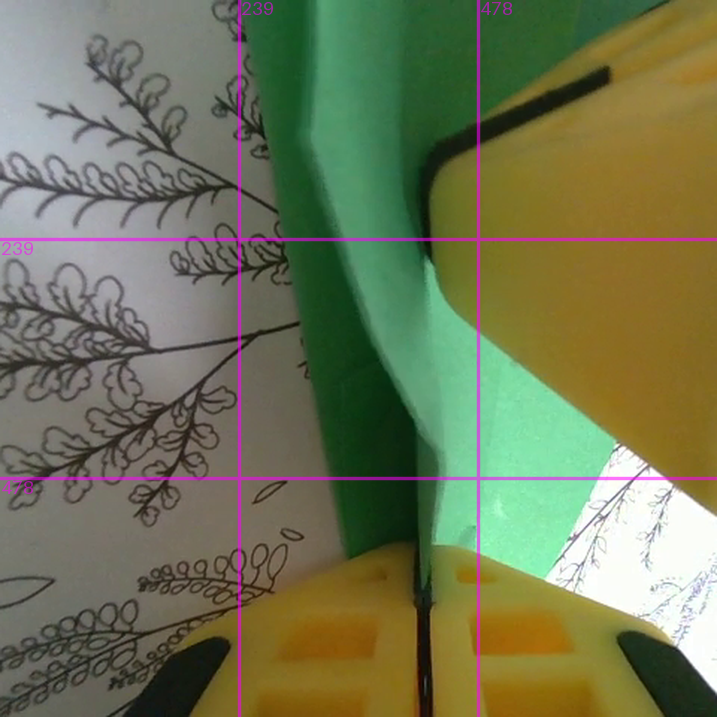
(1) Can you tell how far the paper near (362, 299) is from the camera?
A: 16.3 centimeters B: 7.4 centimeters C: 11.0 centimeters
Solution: B
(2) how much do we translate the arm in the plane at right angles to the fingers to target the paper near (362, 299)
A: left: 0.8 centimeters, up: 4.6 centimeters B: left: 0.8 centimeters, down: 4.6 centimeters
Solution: A
